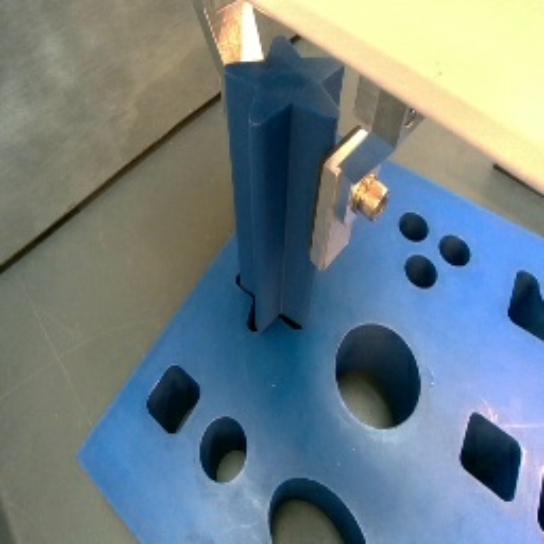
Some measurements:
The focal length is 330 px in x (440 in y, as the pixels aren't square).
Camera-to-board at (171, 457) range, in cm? 15.8 cm
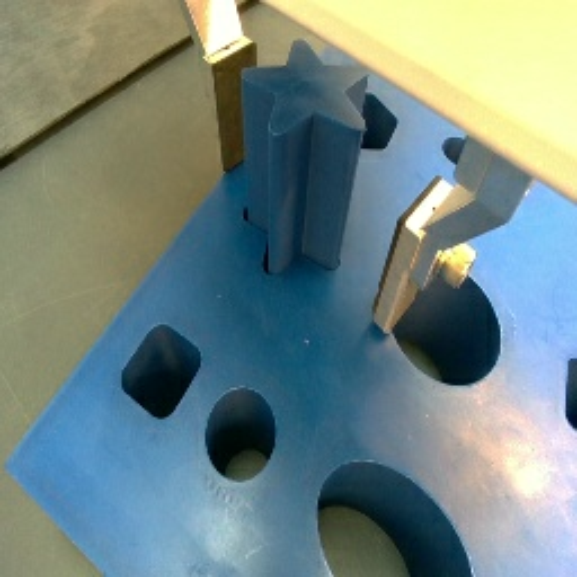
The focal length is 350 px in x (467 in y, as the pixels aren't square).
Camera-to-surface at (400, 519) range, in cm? 12.8 cm
